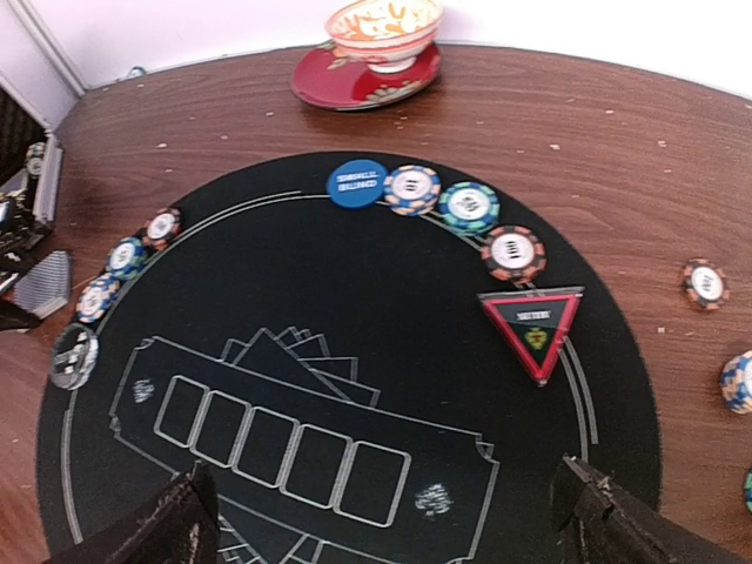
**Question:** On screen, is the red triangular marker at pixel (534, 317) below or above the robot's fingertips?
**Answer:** The red triangular marker at pixel (534, 317) appears above the robot's fingertips in the photo.

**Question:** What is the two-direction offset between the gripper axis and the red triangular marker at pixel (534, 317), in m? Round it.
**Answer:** Go 0.09 m right and 0.03 m down.

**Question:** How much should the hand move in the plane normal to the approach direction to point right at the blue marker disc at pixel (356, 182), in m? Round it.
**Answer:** Move the gripper 0.02 m left and 0.03 m up.

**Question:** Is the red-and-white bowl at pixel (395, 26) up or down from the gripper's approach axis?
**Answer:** The gripper should go up.

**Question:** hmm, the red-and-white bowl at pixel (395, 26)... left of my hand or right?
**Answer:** Pretty sure it's right.

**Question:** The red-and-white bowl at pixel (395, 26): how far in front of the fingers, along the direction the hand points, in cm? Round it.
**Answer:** The red-and-white bowl at pixel (395, 26): 38 cm.

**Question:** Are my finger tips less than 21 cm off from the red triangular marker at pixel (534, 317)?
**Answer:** yes

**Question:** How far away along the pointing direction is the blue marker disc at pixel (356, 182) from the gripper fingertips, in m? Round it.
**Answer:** Roughly 0.25 m.

